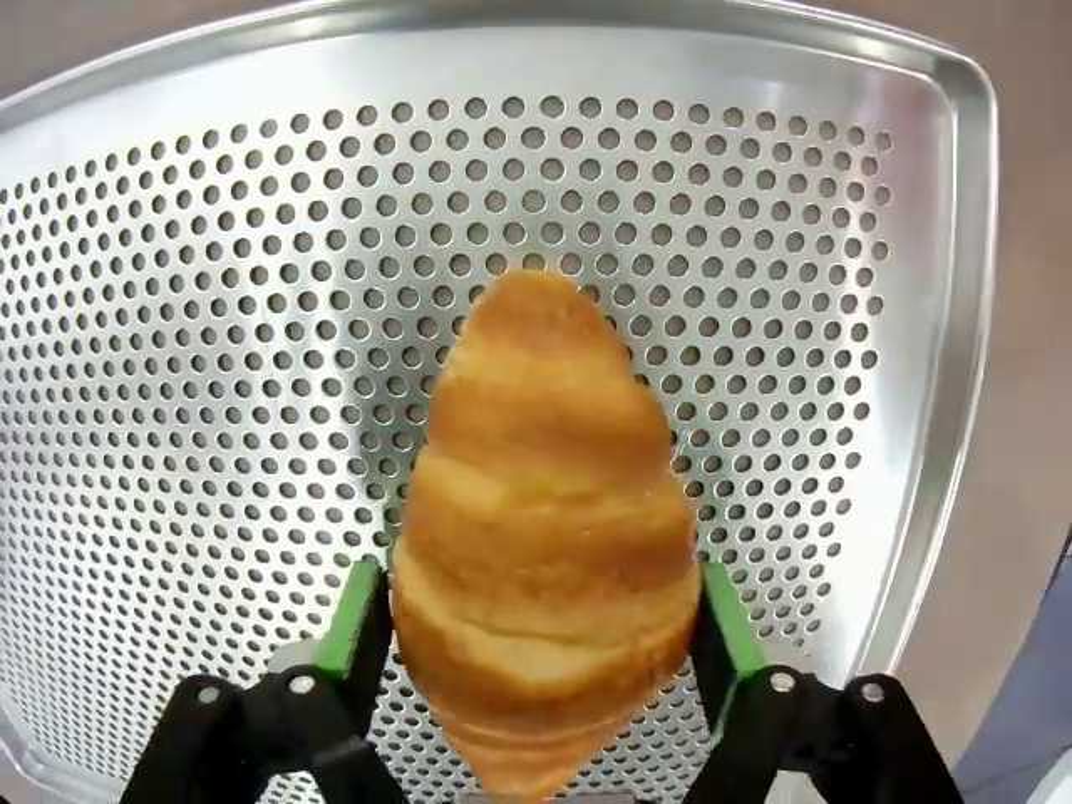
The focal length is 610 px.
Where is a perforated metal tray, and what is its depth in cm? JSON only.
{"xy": [262, 210], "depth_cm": 12.7}
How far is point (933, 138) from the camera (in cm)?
11.9
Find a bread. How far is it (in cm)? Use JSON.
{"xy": [545, 585], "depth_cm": 10.1}
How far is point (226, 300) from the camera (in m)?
0.133
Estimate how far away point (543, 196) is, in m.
0.128
